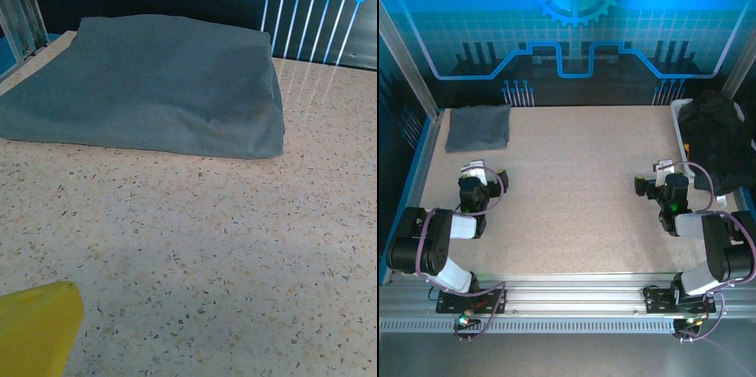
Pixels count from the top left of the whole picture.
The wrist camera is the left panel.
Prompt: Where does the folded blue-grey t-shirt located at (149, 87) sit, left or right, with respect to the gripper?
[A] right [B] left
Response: B

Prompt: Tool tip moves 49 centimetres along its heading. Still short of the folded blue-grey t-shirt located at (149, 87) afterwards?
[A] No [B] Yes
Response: A

